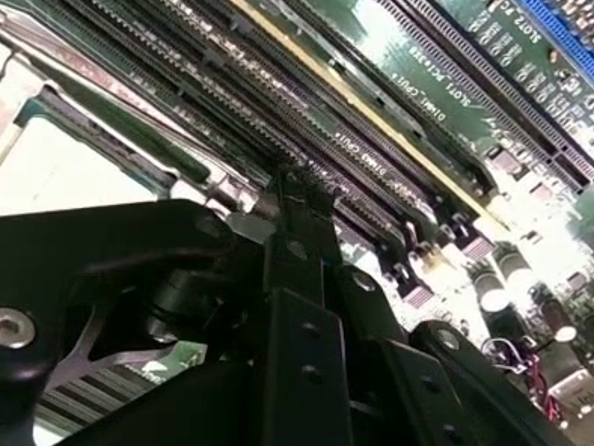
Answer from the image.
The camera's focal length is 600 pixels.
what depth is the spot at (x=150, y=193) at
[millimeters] 153 millimeters.
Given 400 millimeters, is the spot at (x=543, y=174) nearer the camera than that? Yes.
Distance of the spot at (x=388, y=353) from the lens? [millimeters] 100 millimeters.
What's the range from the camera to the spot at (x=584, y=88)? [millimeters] 153 millimeters.
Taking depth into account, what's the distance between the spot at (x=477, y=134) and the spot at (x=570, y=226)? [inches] 1.7 inches.
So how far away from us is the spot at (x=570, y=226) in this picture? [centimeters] 17.4 centimeters.
